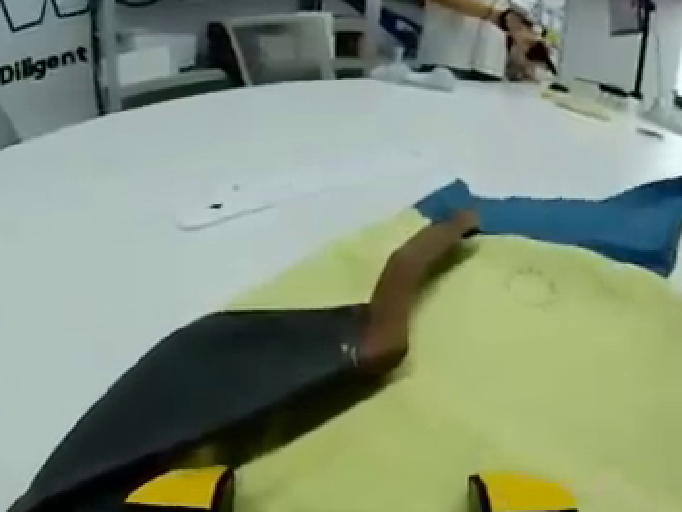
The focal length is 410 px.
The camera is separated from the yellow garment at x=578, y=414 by 135mm.
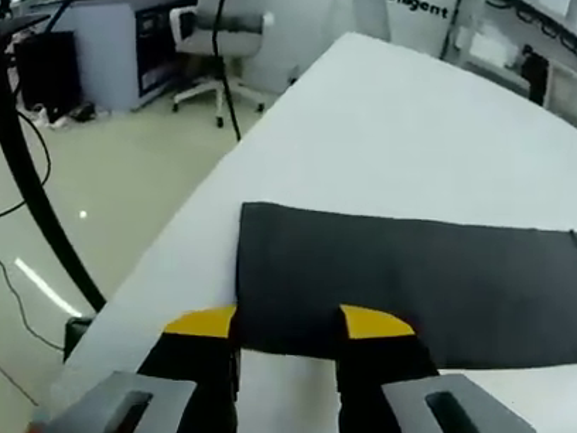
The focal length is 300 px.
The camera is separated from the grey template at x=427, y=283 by 161mm.
